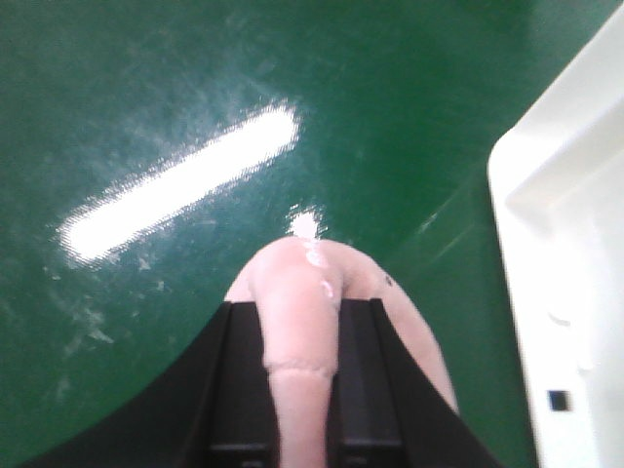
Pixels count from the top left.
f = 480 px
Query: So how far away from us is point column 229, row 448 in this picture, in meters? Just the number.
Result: 0.078
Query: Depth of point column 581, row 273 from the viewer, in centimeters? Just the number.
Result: 22.6
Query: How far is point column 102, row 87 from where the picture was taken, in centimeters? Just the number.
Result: 21.4
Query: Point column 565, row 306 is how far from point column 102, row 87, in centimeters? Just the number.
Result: 22.2
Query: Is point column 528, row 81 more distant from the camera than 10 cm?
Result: yes
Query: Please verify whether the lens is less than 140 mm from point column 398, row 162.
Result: no
